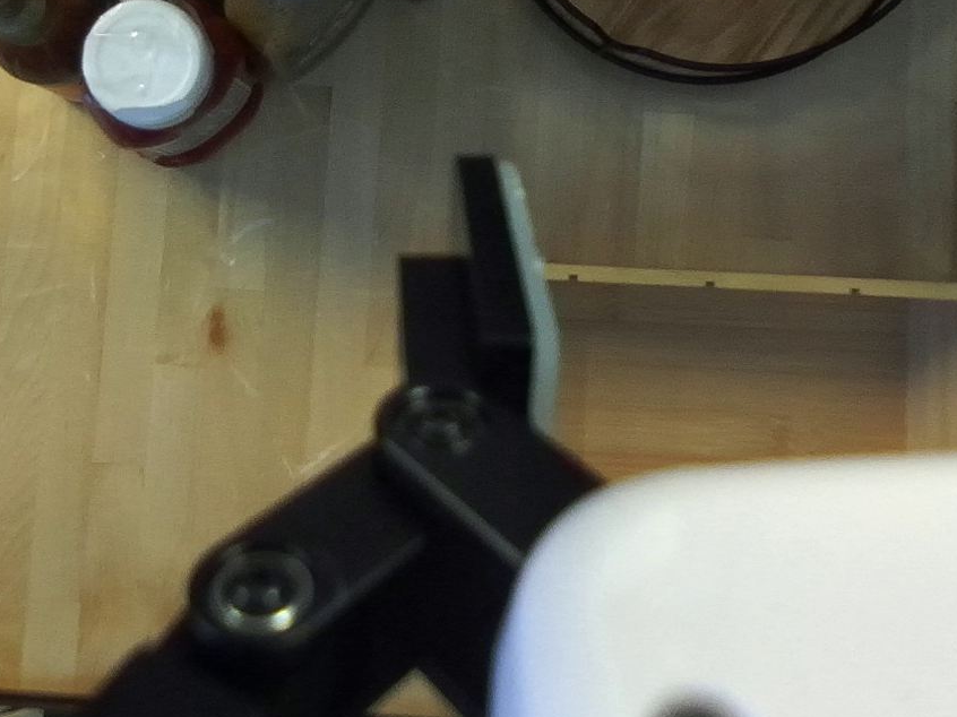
From the viewpoint of someone looking out from the camera, is the narrow wooden box @ (725, 365) on their left or right?

Right.

A person stands in front of the camera, facing it. Which of their hands, right or left, is nearer to the white lid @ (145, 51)?

Right.

